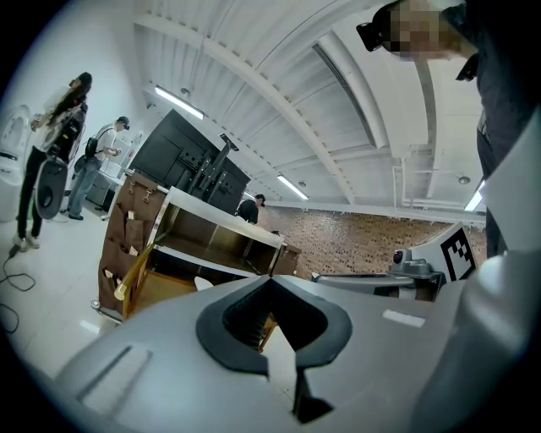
Judging from the image, how far is the surface at column 320, row 268 from the surface at column 320, row 155 in metres? 2.86
Depth comparison between the surface at column 219, row 267 and the surface at column 255, row 282: which is farther? surface at column 219, row 267
Which one is deeper in the image, the surface at column 286, row 161 or the surface at column 314, row 107? surface at column 286, row 161
Please tell me whether the surface at column 270, row 216 or the surface at column 320, row 155 is farther from the camera. surface at column 270, row 216
Say how far the surface at column 219, row 267 is from the surface at column 255, row 282. [metres] 0.73
distance from camera to the surface at column 320, row 268 in metres? 3.26
